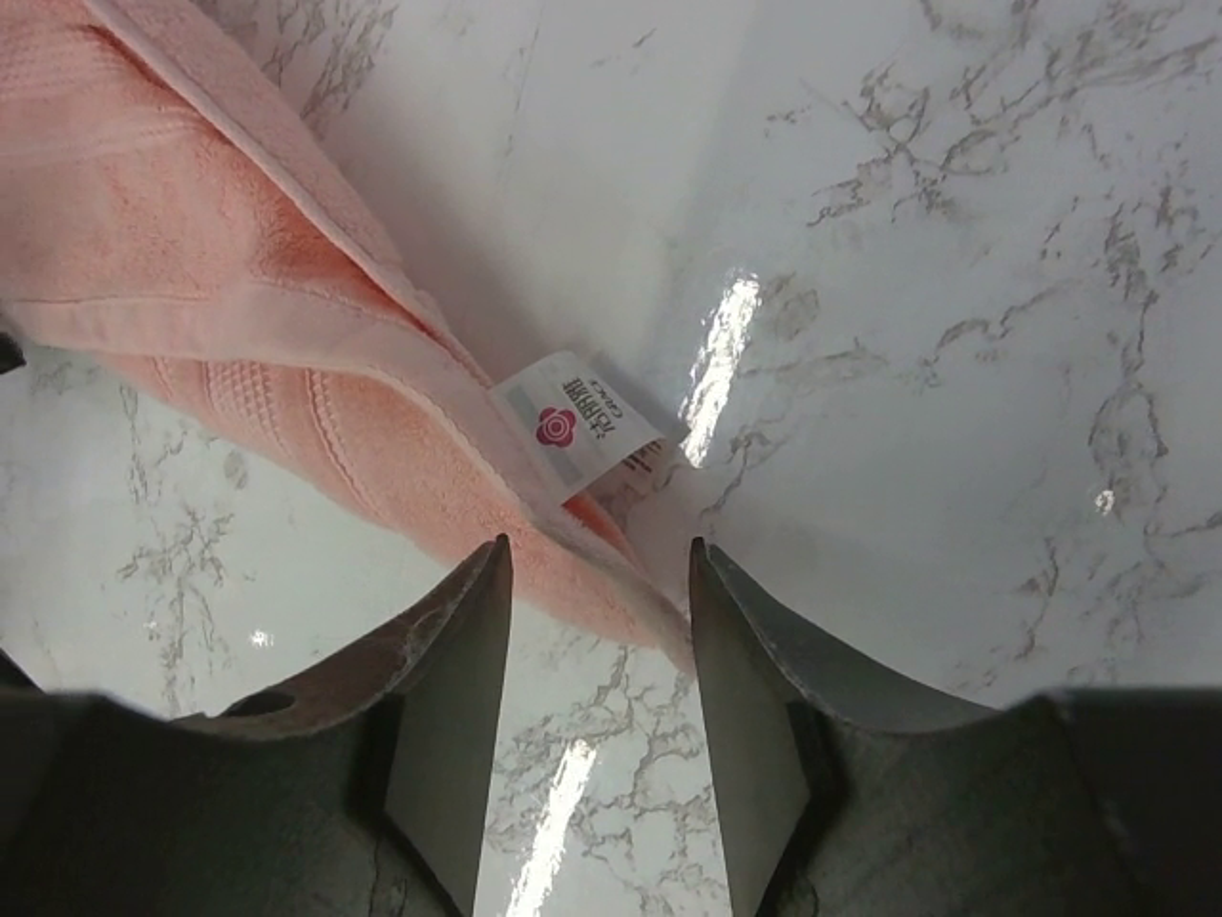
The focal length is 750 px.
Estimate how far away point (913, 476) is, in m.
0.15
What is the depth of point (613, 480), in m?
0.18
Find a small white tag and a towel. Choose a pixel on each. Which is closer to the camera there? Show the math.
Small white tag: at (579, 430), depth ≈ 16.2 cm
Towel: at (188, 243), depth ≈ 22.0 cm
Compare the depths: 16.2 < 22.0
Answer: small white tag
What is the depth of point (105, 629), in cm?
31.1
